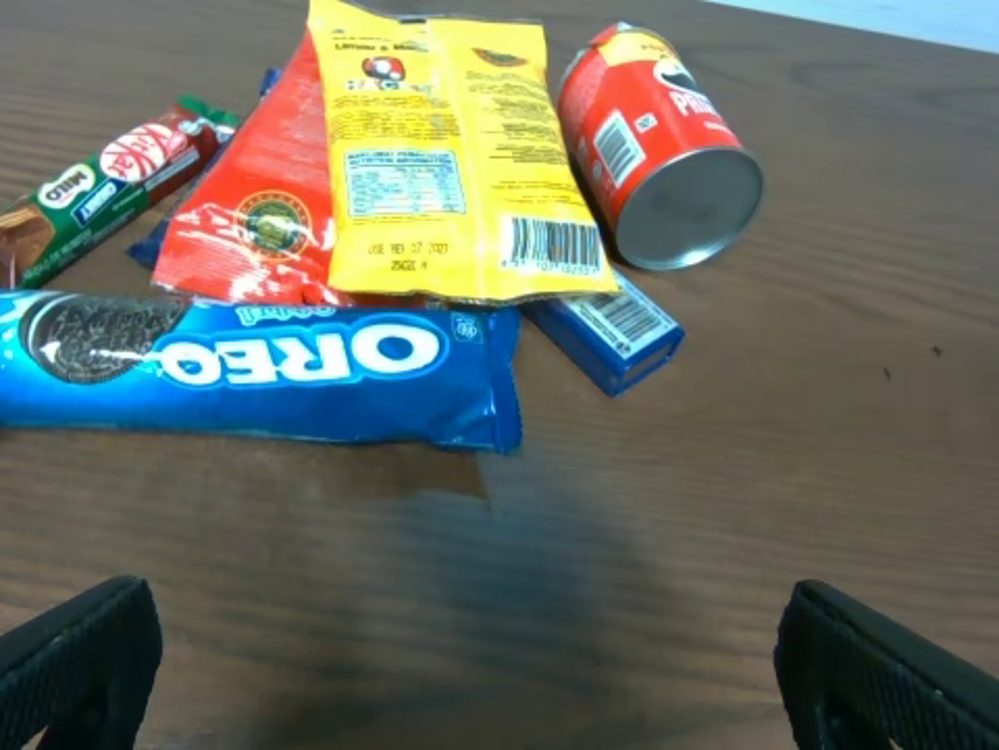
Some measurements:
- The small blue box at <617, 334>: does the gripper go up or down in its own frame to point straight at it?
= down
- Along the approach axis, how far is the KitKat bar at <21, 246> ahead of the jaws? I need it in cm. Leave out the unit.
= 17.7
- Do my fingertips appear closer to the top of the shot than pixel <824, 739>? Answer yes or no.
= Yes.
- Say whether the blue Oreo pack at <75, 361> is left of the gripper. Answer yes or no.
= Yes.
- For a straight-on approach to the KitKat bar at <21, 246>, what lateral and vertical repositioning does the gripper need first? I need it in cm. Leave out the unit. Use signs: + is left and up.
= [16.6, 0.5]
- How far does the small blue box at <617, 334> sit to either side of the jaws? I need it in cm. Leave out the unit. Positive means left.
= -6.1
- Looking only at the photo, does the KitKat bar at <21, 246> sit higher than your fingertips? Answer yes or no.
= Yes.
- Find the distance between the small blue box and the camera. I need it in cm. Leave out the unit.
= 26.5
